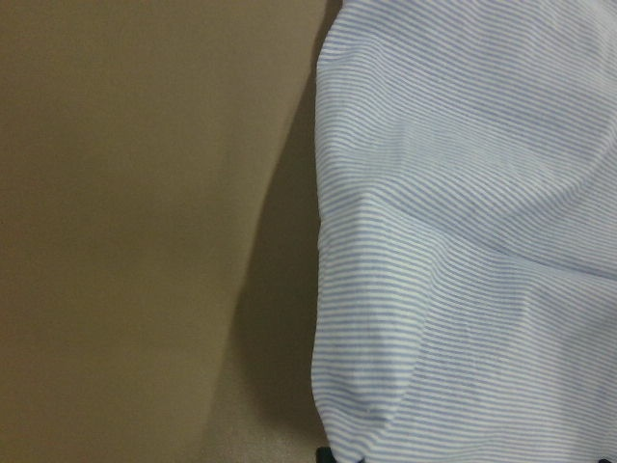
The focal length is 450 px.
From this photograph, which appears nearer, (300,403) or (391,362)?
(391,362)

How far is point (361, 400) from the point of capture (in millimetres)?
163

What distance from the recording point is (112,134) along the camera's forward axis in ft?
0.585

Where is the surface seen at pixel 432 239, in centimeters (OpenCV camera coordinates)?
(5.5, 0.2, 20.0)

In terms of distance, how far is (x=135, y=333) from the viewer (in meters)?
0.185

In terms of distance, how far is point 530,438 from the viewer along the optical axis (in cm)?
22.2

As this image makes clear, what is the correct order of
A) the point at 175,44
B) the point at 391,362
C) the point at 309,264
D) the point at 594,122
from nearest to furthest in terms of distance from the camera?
1. the point at 391,362
2. the point at 175,44
3. the point at 309,264
4. the point at 594,122

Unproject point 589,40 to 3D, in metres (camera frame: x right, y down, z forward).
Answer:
(0.150, -0.104, 0.239)

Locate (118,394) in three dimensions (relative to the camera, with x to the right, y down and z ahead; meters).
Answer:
(-0.079, 0.066, 0.185)

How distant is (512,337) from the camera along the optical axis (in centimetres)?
21.7

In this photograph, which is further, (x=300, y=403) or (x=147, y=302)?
(x=300, y=403)

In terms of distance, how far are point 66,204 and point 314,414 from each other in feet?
0.464

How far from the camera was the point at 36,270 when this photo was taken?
173mm

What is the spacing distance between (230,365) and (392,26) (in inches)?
6.70

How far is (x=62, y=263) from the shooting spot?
0.176 m

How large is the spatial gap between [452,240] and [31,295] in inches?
7.06

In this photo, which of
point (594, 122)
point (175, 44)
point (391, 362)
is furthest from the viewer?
point (594, 122)

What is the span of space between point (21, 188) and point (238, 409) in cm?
12.7

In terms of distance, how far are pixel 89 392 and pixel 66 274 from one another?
49mm

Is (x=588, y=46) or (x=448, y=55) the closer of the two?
(x=448, y=55)

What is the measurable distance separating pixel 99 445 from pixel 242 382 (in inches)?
2.44

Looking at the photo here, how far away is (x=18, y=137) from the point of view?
168mm

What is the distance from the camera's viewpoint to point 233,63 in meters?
0.191
